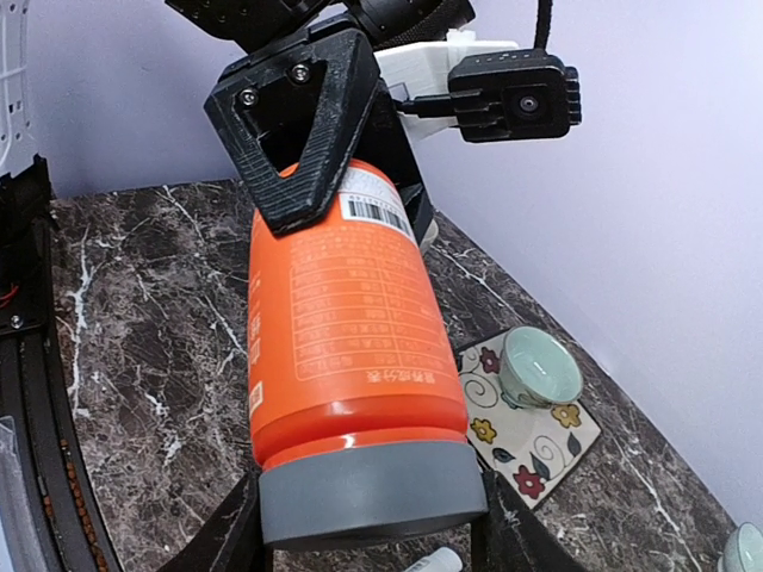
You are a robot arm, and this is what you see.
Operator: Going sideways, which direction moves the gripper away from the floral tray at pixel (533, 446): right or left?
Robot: left
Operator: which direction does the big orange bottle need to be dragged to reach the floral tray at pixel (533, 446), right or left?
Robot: right
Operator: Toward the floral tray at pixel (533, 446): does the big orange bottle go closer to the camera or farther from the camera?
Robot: farther
